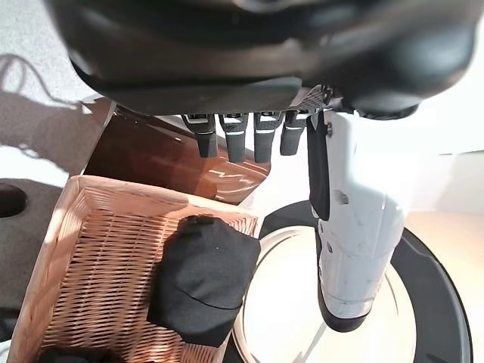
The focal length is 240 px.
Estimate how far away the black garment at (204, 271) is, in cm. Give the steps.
Real size ~ 12.8 cm
Opposite edges: (180, 333), (224, 222)
Size in the image = sqrt((224 - 180)**2 + (333 - 222)**2) = 119 px
Distance from the camera = focal length * real size / size in the image = 240 * 12.8 / 119 = 25.8 cm
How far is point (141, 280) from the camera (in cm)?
29.1
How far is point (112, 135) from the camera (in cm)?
24.9
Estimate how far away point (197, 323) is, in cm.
26.7
